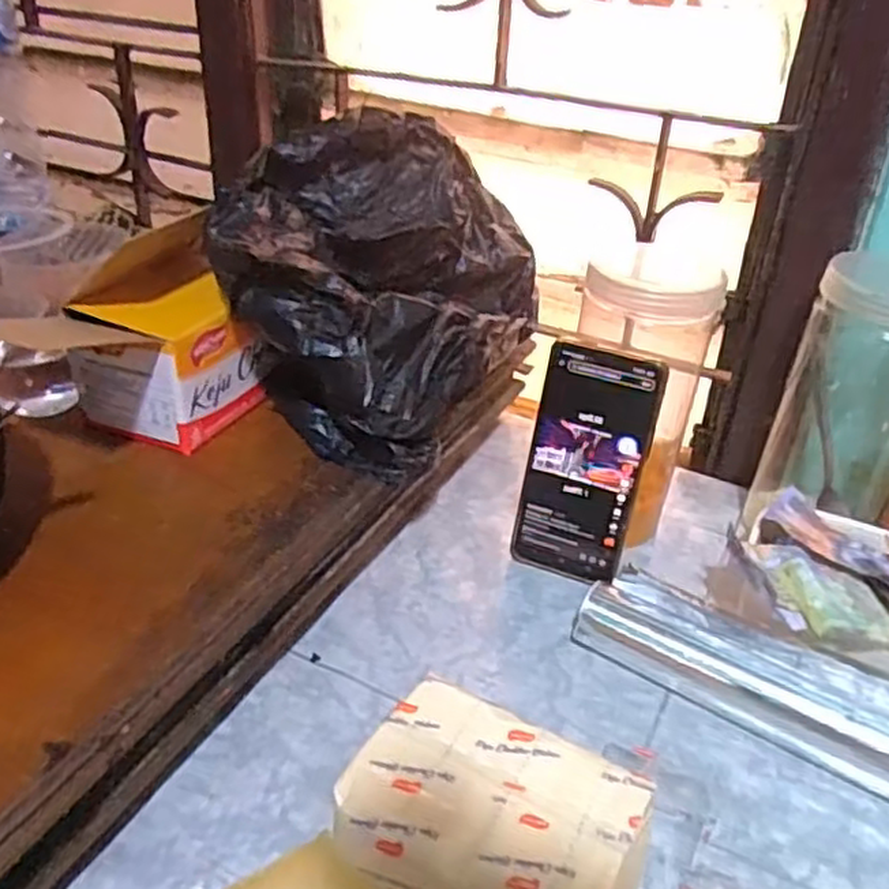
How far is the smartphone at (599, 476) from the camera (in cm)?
55.3
